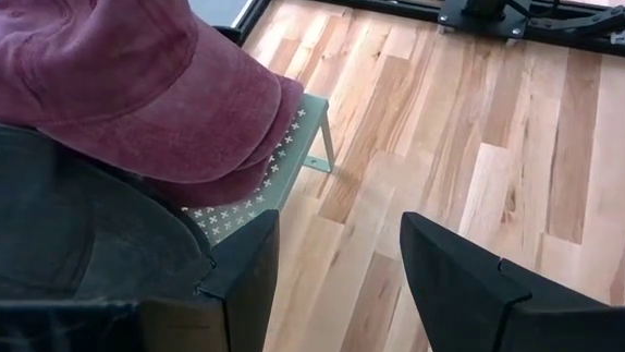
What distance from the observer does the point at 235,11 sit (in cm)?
64.3

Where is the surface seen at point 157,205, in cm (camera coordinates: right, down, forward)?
(-11.8, 2.2, 26.6)

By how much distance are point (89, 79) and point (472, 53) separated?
526mm

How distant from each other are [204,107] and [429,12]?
46.6cm

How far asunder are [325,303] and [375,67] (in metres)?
0.362

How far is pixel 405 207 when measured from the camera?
0.454m

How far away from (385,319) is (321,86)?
346mm

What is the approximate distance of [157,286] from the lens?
0.769ft

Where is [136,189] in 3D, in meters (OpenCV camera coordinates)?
(-0.132, 0.010, 0.261)

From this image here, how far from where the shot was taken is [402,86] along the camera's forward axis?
53.6 centimetres

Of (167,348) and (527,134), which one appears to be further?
(527,134)

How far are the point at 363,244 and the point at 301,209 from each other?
9.2cm

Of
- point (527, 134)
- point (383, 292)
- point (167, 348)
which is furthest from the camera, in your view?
point (527, 134)

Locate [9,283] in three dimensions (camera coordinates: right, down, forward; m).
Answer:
(-0.167, 0.060, 0.191)

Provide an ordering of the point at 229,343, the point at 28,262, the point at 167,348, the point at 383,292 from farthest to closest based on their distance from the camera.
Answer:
the point at 383,292 > the point at 28,262 > the point at 229,343 > the point at 167,348

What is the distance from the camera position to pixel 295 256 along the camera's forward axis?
0.442 metres

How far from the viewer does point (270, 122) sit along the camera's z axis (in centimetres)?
28.7

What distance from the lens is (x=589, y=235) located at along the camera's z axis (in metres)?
0.414

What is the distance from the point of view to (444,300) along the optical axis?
7.8cm

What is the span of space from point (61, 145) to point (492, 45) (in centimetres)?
58.3

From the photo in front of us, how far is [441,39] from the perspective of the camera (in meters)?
0.567

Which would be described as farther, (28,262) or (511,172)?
(511,172)

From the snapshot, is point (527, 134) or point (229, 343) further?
point (527, 134)
